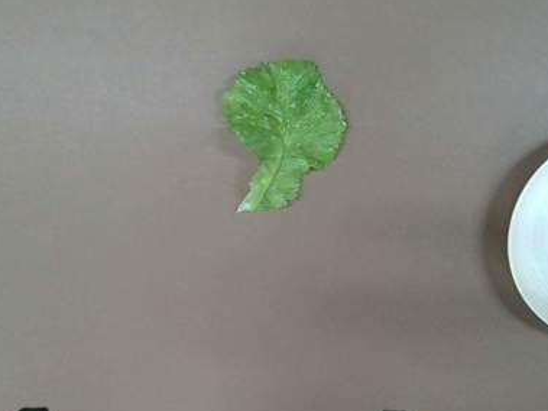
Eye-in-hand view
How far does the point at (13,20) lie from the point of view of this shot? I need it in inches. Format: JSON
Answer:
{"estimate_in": 23.3}
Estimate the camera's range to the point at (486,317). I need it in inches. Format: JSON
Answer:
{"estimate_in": 24.6}
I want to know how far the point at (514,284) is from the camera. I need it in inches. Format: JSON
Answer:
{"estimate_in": 24.4}
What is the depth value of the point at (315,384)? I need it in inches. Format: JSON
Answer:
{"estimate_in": 25.0}
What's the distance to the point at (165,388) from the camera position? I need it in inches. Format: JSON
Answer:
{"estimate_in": 25.2}
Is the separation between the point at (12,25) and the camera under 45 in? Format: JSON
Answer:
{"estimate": true}
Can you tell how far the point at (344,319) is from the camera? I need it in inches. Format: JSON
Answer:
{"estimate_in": 24.7}
